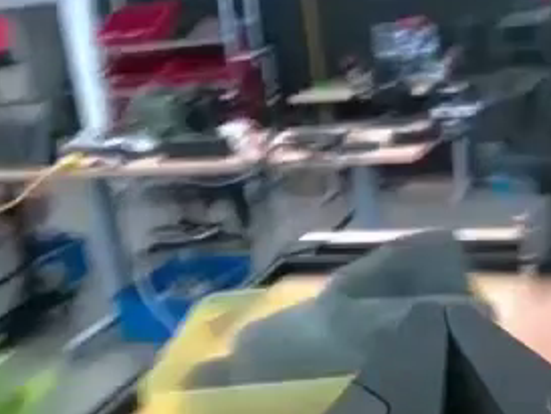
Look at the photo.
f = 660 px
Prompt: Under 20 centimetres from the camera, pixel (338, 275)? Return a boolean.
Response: false

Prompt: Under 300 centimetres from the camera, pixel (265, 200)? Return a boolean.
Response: false

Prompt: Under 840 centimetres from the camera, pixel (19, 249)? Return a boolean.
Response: true

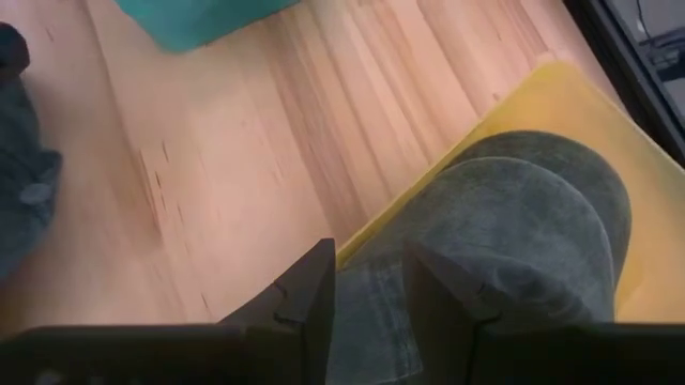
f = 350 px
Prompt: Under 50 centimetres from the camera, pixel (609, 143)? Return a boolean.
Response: true

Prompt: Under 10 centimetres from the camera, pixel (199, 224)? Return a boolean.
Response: false

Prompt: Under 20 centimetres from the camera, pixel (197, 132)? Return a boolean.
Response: false

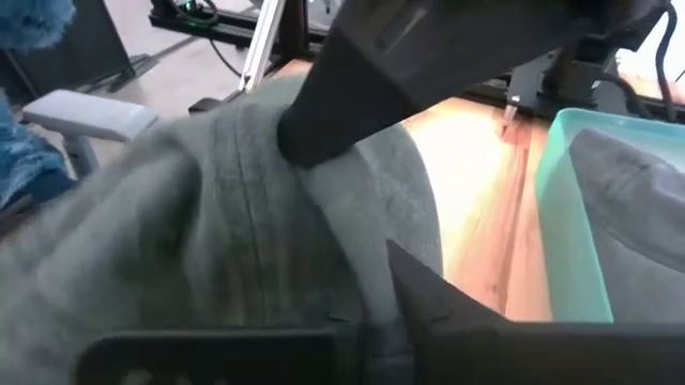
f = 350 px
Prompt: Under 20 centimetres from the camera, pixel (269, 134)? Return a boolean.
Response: true

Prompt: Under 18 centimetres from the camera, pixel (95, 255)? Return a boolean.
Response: true

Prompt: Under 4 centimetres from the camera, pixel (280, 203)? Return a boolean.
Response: false

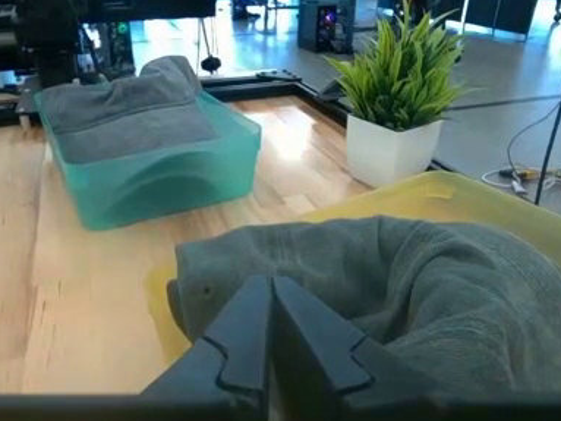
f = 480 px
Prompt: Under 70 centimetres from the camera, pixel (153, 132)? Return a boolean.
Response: true

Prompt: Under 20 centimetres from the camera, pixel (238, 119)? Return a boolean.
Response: false

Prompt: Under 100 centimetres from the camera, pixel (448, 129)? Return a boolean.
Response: false

